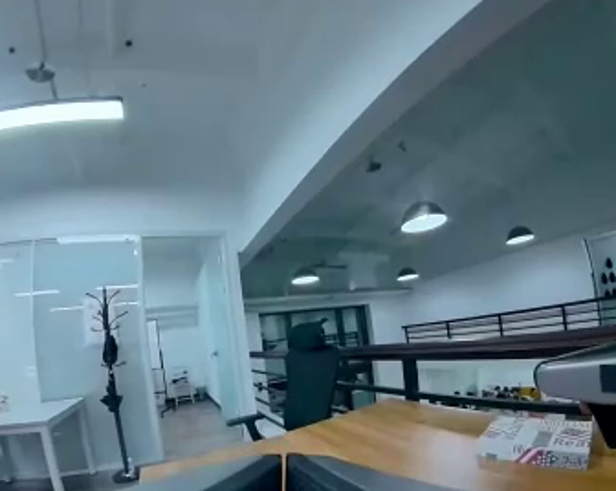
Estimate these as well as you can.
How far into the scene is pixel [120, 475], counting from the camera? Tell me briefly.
The image puts pixel [120, 475] at a depth of 1.64 metres.
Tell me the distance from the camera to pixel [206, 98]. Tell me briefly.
Looking through the camera, pixel [206, 98] is about 2.84 metres away.
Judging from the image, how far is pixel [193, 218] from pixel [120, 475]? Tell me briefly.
Between pixel [193, 218] and pixel [120, 475], the distance is 2.88 metres.
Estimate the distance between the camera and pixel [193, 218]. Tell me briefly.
The range from the camera to pixel [193, 218] is 3.19 metres.
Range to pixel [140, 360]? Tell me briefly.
The z-distance from the camera to pixel [140, 360] is 2.39 metres.
